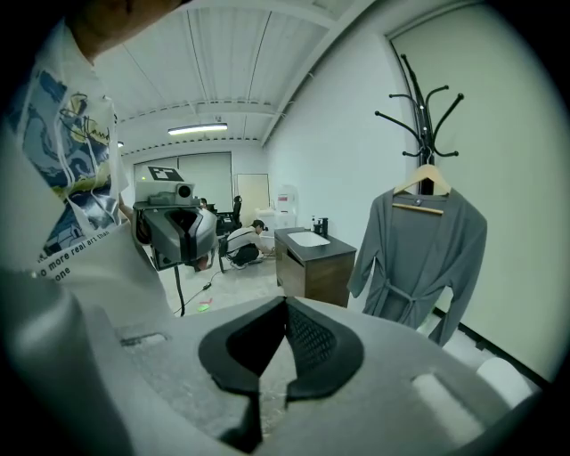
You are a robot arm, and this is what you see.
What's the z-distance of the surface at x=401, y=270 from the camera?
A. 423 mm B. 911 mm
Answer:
A
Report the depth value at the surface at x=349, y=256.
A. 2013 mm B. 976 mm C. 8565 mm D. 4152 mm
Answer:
B
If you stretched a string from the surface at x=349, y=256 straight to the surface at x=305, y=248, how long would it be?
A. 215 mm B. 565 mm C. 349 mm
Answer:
C
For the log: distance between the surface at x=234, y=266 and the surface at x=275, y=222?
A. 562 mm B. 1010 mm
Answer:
B
